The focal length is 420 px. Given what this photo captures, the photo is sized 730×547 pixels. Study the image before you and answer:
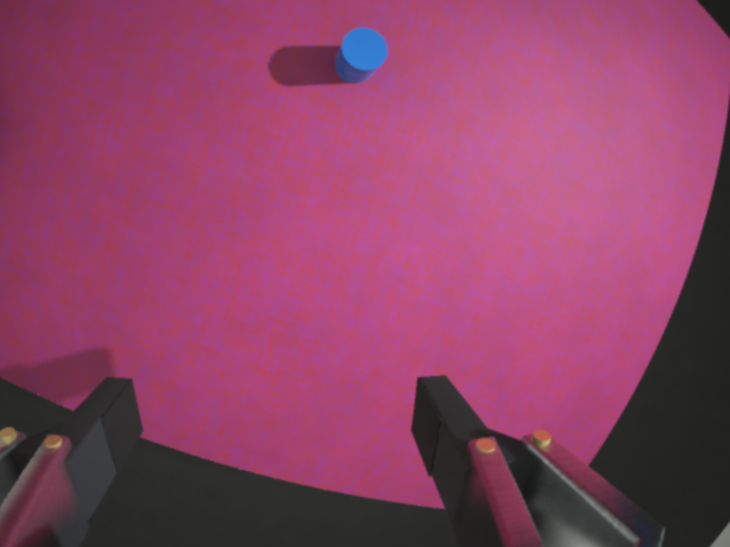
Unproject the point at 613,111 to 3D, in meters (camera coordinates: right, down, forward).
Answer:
(0.183, -0.114, 0.250)

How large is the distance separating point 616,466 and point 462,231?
76.98 inches

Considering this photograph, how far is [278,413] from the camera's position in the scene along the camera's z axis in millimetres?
261

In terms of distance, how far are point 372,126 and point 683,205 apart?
27.4 cm

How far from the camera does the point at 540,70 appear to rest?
0.766 ft

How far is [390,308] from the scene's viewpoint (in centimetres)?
25.5

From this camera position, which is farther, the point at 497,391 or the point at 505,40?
the point at 497,391

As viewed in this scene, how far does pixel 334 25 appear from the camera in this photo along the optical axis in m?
0.21

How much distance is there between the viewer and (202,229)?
0.22 m

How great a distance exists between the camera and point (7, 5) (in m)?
0.16

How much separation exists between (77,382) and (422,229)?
0.830 ft

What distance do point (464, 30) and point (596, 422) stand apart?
1.076 feet

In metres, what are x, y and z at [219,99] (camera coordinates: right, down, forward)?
(-0.078, -0.097, 0.207)

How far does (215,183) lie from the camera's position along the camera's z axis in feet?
0.71

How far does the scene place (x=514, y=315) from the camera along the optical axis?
27.3 centimetres
